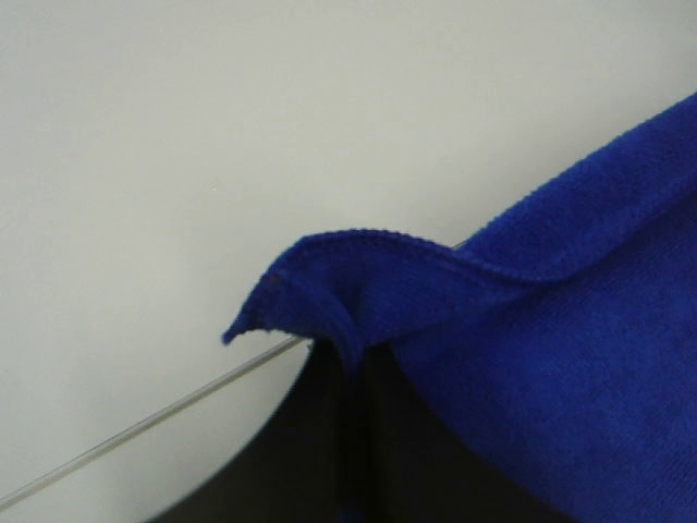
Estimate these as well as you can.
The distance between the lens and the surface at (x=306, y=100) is 12.3 inches.
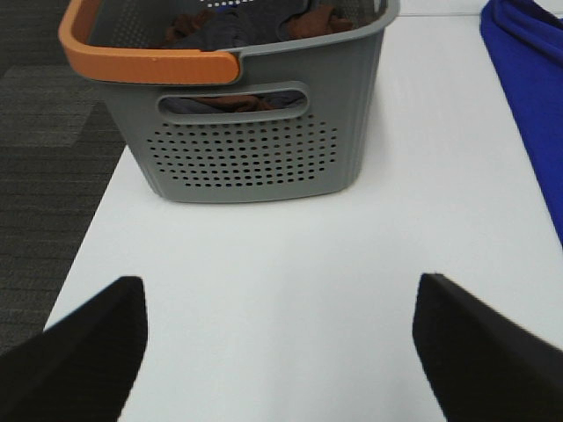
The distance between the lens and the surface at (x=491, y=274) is 15.3 inches.
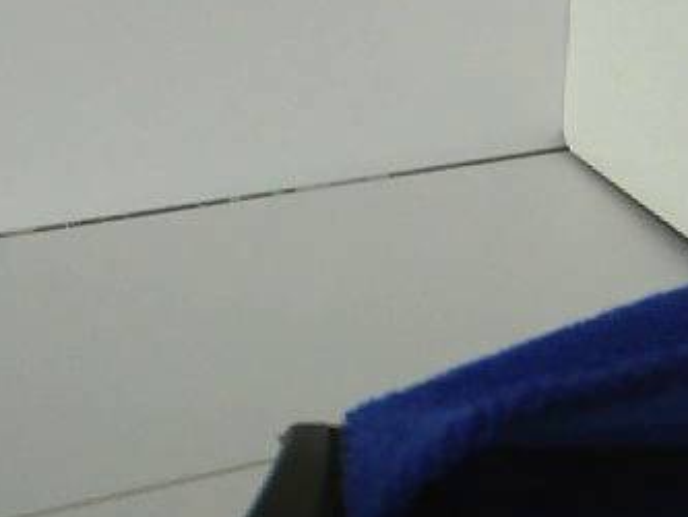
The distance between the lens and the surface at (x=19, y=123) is 38.6 inches.
